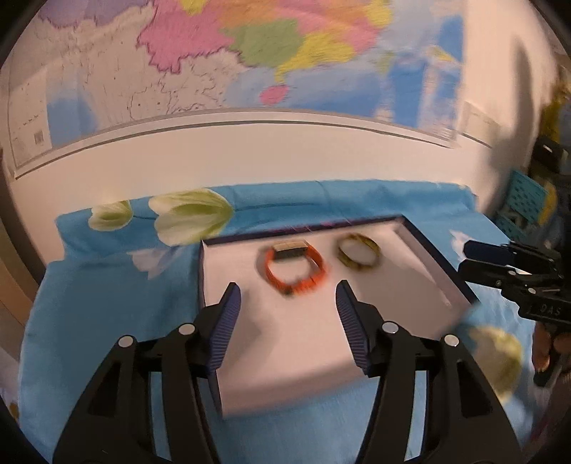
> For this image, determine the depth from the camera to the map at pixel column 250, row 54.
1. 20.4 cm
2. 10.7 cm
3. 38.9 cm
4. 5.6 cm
1
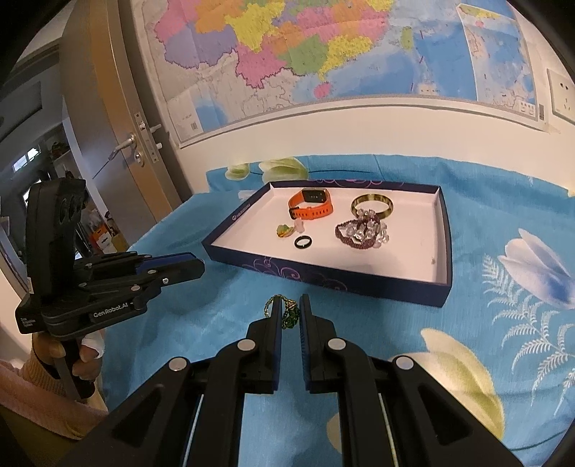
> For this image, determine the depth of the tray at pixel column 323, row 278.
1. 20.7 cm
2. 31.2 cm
1
